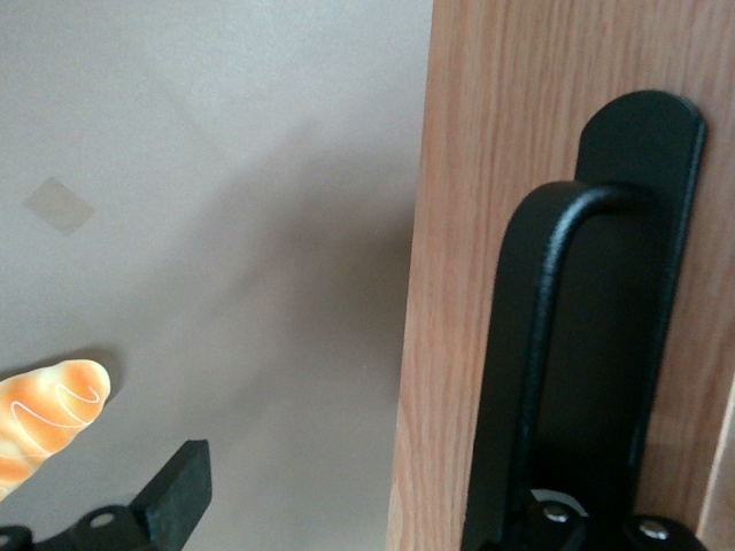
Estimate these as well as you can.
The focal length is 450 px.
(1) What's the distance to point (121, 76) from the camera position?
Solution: 272 mm from the camera.
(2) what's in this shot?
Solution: A close-up of a light wood panel with a black pull handle, beside a grey surface with an orange bread-like item and black gripper parts at the edge.
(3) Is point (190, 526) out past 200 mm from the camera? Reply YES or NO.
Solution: NO
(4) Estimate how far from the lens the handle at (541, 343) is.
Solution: It's 98 mm away.
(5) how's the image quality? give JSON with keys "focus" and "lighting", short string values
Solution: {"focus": "slightly soft", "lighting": "uneven, with soft shadows on the grey surface"}
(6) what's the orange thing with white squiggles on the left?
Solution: It looks like a piece of bread or a toy version of one, partly cut off by the frame.
